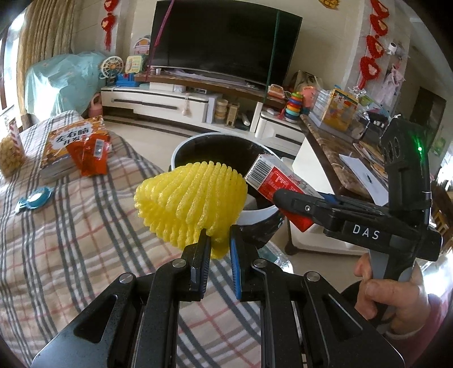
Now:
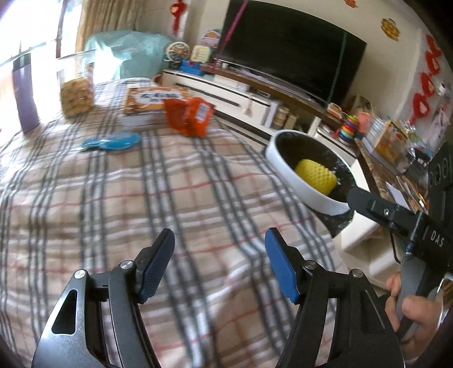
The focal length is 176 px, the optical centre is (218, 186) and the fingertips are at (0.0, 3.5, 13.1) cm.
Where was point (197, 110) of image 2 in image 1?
[94, 148]
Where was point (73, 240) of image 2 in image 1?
[26, 294]
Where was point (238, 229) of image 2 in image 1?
[134, 266]
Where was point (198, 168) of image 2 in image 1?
[95, 211]
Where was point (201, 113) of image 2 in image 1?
[98, 150]
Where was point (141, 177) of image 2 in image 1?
[56, 230]
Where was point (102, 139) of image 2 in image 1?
[27, 199]
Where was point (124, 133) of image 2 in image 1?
[41, 189]
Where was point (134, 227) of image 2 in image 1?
[55, 278]
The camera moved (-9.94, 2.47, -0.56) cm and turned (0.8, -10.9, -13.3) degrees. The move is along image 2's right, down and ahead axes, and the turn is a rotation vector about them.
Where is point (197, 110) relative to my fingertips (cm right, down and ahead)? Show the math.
In image 1: (94, 148)
Lens distortion: too large to triangulate
Depth by eye: about 25.7 cm
Right of the camera: about -3.2 cm
Down from the camera: about -12.0 cm
Offset = (right, down, depth) - fingertips = (-3.2, -12.0, 25.7) - (0.0, 3.5, 13.1) = (-3.2, -15.5, 12.6) cm
Between the fingers? no
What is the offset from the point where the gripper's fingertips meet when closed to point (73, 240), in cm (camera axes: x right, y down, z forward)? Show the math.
In image 1: (26, 294)
Lens distortion: too large to triangulate
Depth by eye: about 12.3 cm
Right of the camera: about -14.2 cm
Down from the camera: about 5.3 cm
Offset = (right, down, depth) - fingertips = (-14.2, 5.3, 12.3) - (0.0, 3.5, 13.1) = (-14.2, 1.8, -0.8) cm
Between the fingers? no
